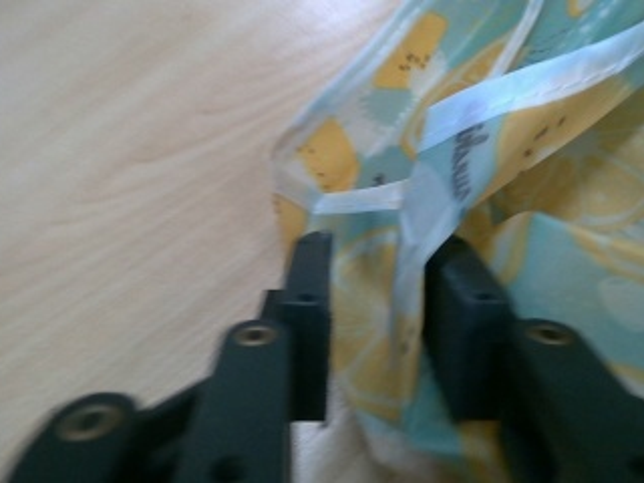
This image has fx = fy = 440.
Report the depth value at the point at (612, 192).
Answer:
Approximately 0.102 m
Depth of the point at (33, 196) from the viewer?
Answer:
Approximately 0.165 m
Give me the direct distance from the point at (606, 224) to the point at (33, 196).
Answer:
Approximately 0.186 m
